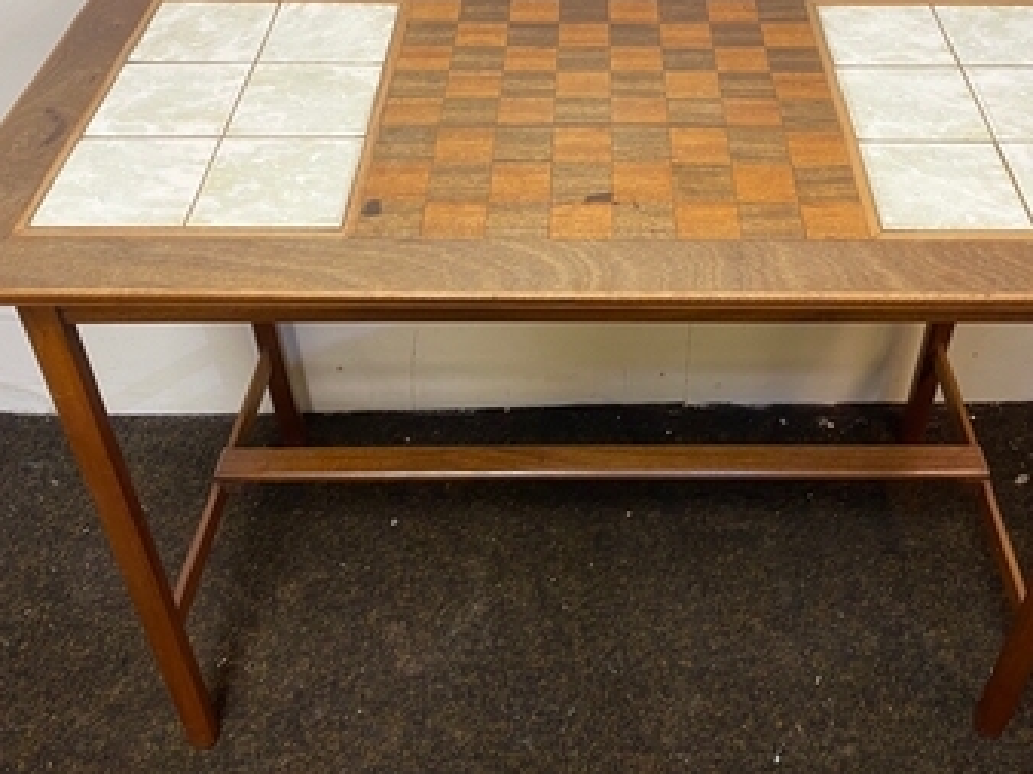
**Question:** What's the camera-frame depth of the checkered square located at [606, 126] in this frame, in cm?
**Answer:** 112.2 cm.

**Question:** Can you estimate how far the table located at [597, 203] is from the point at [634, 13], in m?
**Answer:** 0.241 m.

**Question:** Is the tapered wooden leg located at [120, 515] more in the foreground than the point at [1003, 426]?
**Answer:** Yes.

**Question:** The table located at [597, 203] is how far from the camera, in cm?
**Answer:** 105.9 cm.

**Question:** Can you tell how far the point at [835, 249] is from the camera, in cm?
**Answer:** 102.7 cm.

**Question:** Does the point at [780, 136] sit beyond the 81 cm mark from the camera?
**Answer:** Yes.

